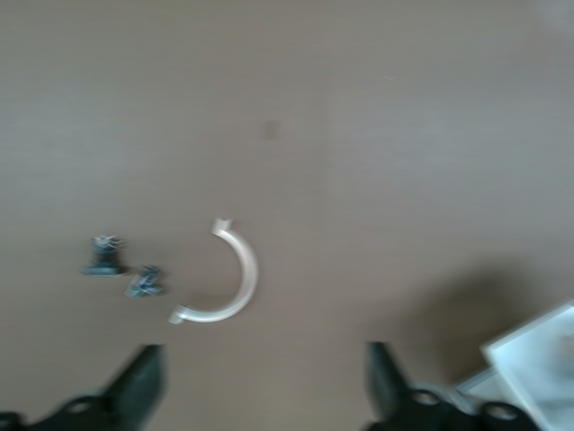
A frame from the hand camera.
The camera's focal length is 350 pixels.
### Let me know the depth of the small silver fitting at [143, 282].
57.9 cm

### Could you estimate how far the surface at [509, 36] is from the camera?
56.4 cm

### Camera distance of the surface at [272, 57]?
55.8 cm

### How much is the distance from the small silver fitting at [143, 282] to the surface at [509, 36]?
72.7 cm

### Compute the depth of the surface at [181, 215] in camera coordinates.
58.2 cm

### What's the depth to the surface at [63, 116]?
55.9 cm

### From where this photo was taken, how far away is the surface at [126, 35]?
54.8 cm

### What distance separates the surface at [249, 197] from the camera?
58.2 cm

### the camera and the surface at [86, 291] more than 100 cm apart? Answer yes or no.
No

